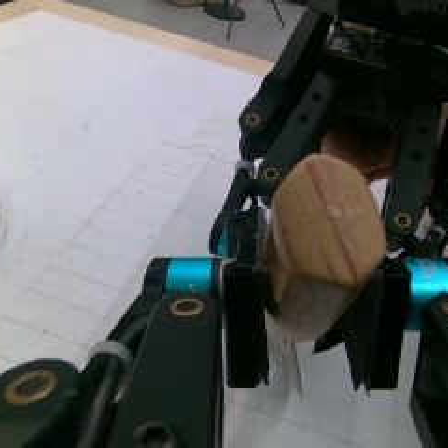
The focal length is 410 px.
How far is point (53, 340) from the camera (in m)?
0.21
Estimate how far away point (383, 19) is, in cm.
13.2
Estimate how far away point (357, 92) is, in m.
0.15
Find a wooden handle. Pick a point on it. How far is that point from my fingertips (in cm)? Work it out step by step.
Where the fingertips would meet: at (294, 250), depth: about 11.4 cm
Wooden handle: at (327, 238), depth: about 7.5 cm
Forward = object depth - fingertip depth = 7.5 - 11.4 = -3.9 cm
Right of the fingertips: about 0.3 cm
Down from the fingertips: about -0.5 cm
Distance = sqrt(forward^2 + right^2 + down^2) = sqrt((-3.9)^2 + 0.3^2 + (-0.5)^2) = 3.9 cm
